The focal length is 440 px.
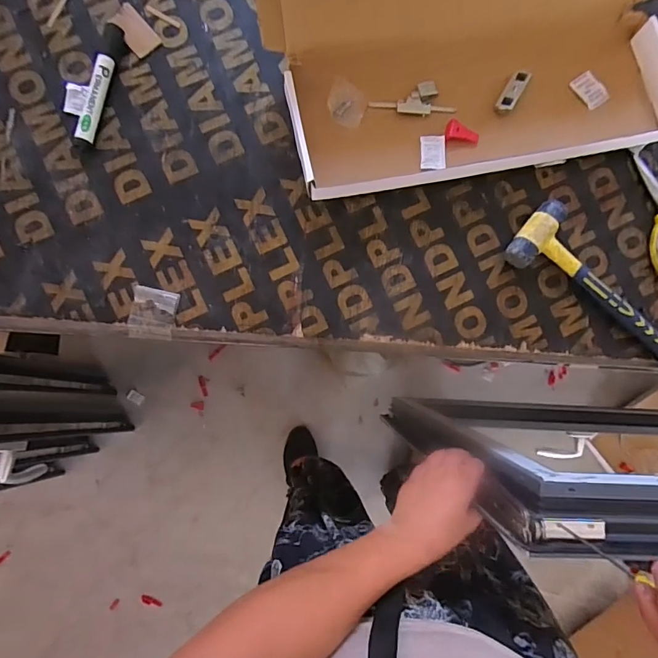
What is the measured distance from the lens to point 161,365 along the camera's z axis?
4.002 feet

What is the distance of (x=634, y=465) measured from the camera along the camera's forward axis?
1361 mm

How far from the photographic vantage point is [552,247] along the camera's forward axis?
474 mm

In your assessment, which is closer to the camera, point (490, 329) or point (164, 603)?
point (490, 329)

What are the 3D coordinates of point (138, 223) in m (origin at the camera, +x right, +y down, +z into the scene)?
(-0.198, -0.110, 0.458)

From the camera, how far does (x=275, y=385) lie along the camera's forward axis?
4.154 ft

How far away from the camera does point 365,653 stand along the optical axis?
1.092 feet

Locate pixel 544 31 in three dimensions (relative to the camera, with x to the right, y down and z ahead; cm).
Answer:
(23.9, -33.0, 48.7)

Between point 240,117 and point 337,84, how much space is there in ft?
0.36

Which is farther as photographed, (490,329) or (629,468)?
(629,468)

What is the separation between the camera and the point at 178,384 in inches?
48.26

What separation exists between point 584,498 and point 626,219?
0.31 metres

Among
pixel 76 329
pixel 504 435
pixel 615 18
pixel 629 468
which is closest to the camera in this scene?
pixel 76 329

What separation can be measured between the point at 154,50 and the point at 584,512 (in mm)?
641

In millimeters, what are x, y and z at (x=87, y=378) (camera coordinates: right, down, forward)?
(-614, 126, 1119)

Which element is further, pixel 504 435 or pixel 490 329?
pixel 504 435

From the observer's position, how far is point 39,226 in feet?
1.47

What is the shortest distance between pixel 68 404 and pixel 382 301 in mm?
835

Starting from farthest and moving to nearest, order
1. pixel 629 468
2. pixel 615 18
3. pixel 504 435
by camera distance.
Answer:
pixel 629 468 > pixel 504 435 > pixel 615 18

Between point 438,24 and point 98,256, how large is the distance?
17.43 inches

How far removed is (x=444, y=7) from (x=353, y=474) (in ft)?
3.54

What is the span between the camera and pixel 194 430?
121.4 cm

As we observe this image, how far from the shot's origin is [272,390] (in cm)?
126.3
